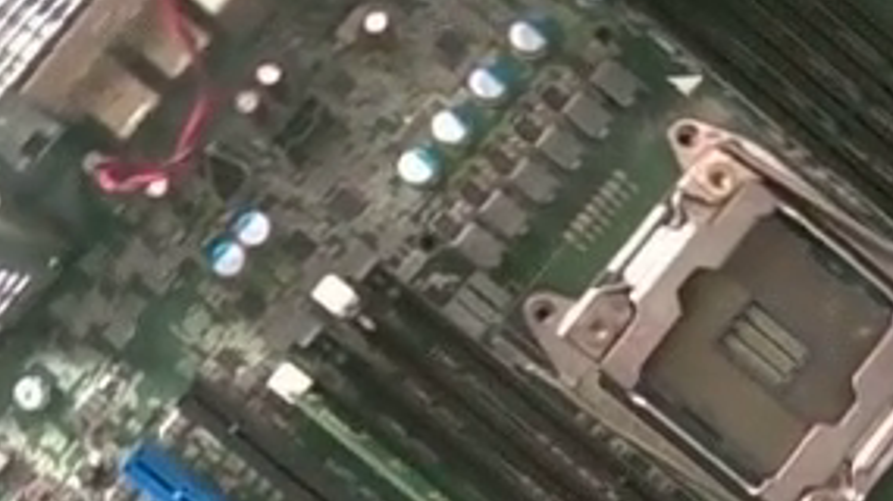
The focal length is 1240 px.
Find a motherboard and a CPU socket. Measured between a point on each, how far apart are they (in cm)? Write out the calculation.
Motherboard: pixel (625, 361), depth ≈ 29.7 cm
CPU socket: pixel (759, 339), depth ≈ 30.6 cm
Gap across the image ≈ 3.4 cm
Depth gap = 30.6 - 29.7 = 0.9 cm
Total distance = √(gap across the image² + depth gap²) = √(3.4² + 0.9²) = 3.5 cm
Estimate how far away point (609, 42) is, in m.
0.305
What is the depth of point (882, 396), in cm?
30.2
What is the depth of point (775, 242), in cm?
30.5
